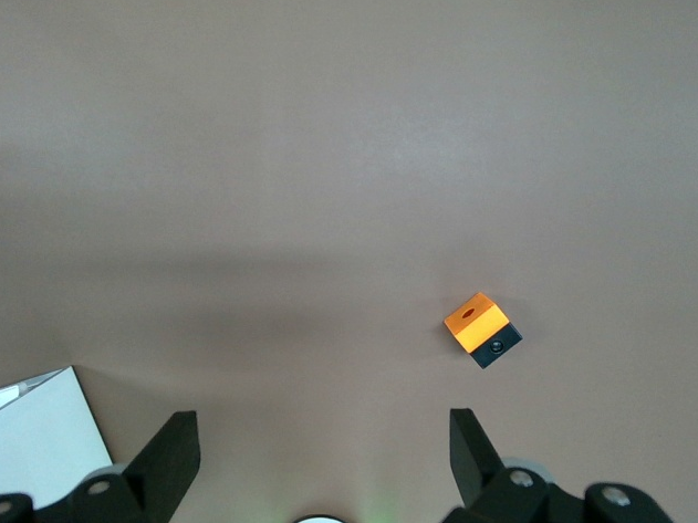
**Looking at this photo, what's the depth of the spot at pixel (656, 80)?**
596 mm.

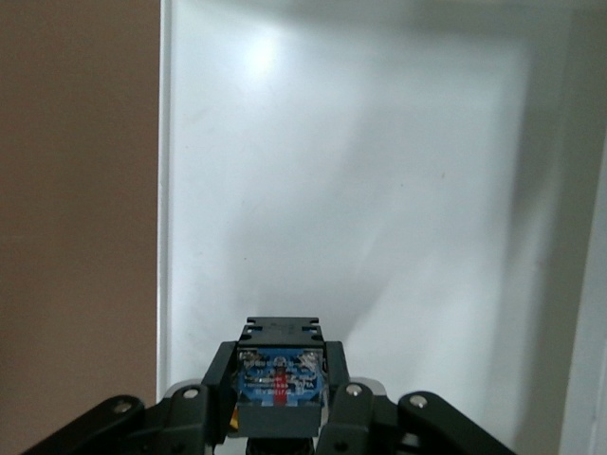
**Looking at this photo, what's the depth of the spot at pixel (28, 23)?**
236 mm.

